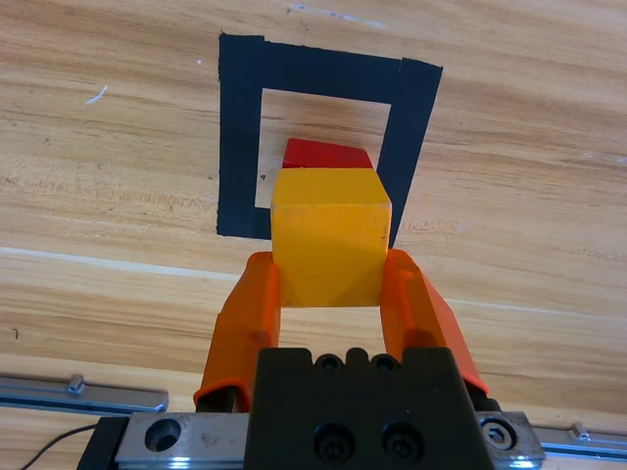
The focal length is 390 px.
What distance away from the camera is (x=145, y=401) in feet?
0.922

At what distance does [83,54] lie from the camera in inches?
6.88

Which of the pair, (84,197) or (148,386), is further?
(148,386)

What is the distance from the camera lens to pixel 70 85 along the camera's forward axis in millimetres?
181

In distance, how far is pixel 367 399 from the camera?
0.235 ft

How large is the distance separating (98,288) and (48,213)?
0.177ft

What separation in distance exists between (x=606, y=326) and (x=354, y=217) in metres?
0.231

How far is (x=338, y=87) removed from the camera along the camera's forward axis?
181mm

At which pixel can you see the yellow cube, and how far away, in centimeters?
[329,239], 13.0 centimeters

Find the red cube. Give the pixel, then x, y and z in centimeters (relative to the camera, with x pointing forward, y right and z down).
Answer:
[327, 153], at (18.5, 0.7, -4.3)

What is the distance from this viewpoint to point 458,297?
0.241 m

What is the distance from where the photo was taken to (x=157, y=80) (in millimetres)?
180

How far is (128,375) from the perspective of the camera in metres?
0.280

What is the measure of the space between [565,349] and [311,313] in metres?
0.179

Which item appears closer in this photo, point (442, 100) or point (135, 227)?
point (442, 100)

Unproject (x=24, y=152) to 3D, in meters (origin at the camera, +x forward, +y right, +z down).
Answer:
(0.198, -0.151, -0.047)

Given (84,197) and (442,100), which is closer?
(442,100)

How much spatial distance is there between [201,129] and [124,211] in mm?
67

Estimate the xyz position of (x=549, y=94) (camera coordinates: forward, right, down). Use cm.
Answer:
(18.1, 11.2, -7.1)
